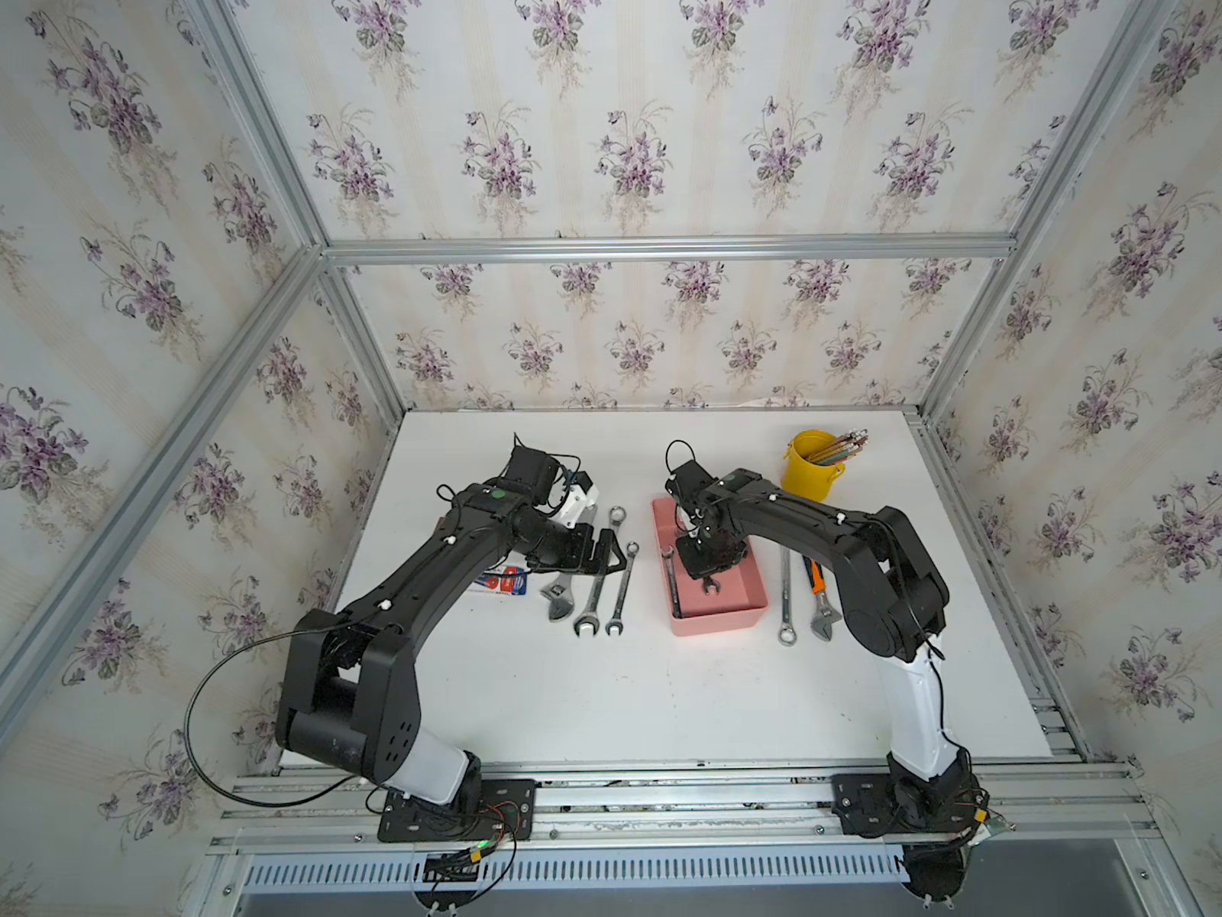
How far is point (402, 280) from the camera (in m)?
1.023
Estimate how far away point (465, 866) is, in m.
0.720
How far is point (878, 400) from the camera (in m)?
1.275
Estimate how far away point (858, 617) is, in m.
0.567
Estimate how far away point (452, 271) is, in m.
1.017
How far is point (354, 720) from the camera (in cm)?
43.1
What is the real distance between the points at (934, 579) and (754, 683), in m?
0.395
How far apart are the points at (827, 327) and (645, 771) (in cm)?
86.6
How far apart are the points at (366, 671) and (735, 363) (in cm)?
94.4
